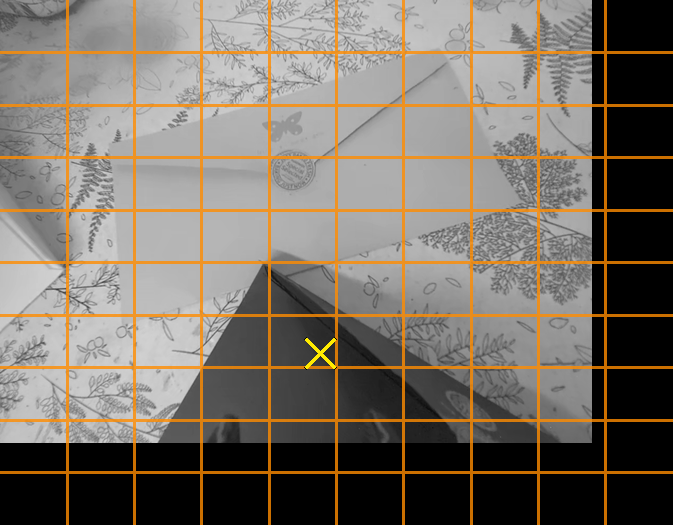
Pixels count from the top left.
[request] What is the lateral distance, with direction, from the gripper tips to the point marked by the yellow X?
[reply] Right: 0.8 centimetres.
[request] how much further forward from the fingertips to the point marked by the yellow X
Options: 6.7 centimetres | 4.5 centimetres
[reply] 6.7 centimetres
